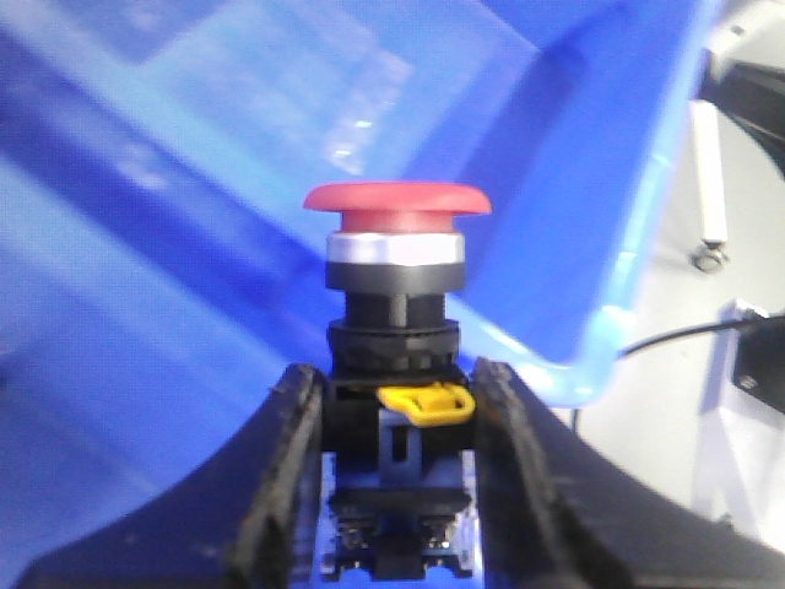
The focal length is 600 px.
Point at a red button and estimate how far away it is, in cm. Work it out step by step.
Location: (380, 207)
Edge pixels: (306, 207), (490, 207)
Span in pixels = 490 - 306 = 184 px
Real span ≈ 3.6 cm
Depth = focal length · real span / span in pixels = 600 · 3.6 / 184 = 11.7 cm
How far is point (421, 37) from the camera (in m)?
0.510
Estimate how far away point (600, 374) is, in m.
0.211
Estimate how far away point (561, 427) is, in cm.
9.6
